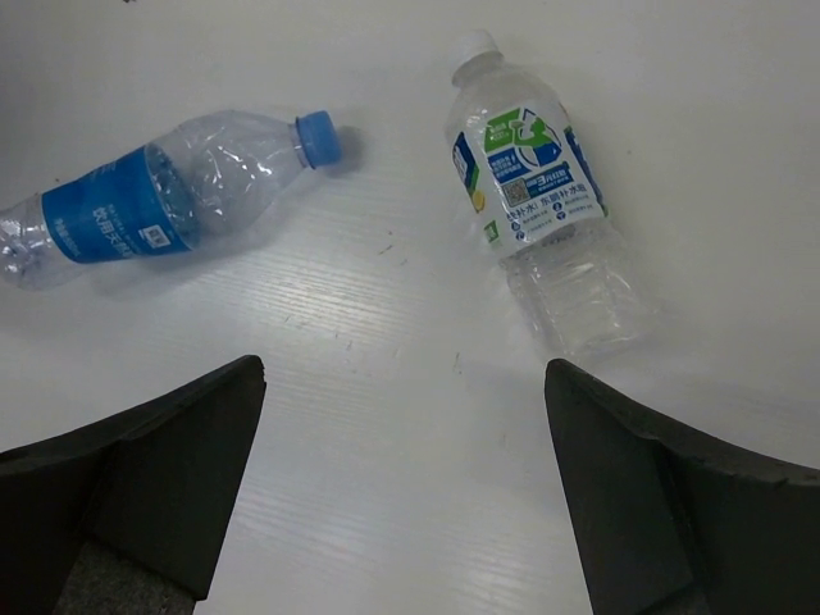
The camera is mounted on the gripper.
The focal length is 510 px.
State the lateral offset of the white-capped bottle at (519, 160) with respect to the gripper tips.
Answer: Right by 54 mm
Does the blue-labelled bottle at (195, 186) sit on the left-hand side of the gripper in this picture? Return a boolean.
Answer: True
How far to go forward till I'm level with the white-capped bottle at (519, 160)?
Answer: 137 mm
